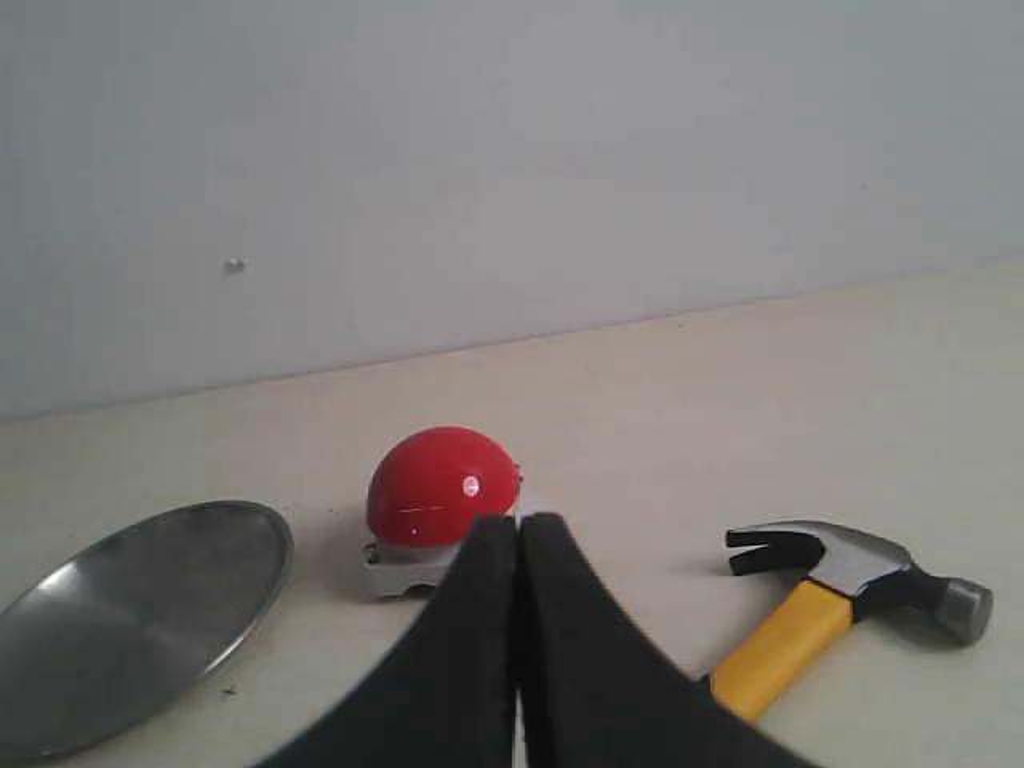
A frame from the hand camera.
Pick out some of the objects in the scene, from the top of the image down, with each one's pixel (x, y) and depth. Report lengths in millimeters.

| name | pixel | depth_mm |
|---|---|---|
| hammer with yellow handle | [853, 575] | 355 |
| gray metal bowl | [144, 612] | 506 |

